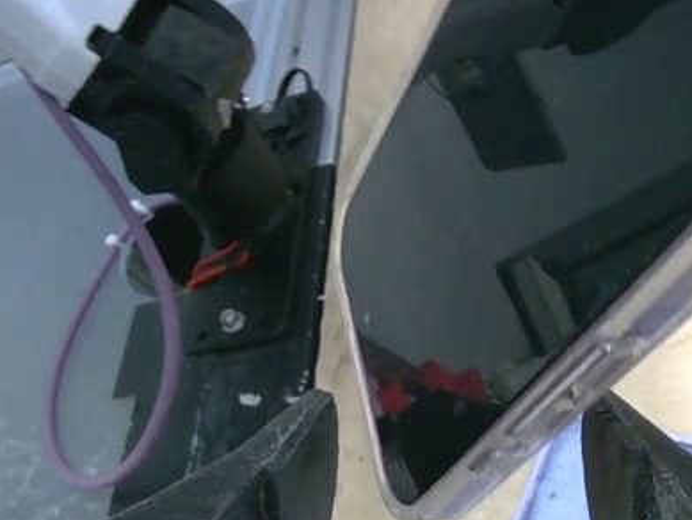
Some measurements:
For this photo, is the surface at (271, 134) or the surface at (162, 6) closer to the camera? From the camera's viewpoint, the closer of the surface at (271, 134) and the surface at (162, 6) is the surface at (162, 6).
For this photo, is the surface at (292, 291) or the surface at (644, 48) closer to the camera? From the camera's viewpoint, the closer of the surface at (292, 291) and the surface at (644, 48) is the surface at (644, 48).
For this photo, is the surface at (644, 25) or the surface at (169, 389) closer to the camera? From the camera's viewpoint, the closer of the surface at (644, 25) and the surface at (169, 389) is the surface at (644, 25).
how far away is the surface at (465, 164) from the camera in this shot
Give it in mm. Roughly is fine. The surface at (465, 164) is at a depth of 123 mm.
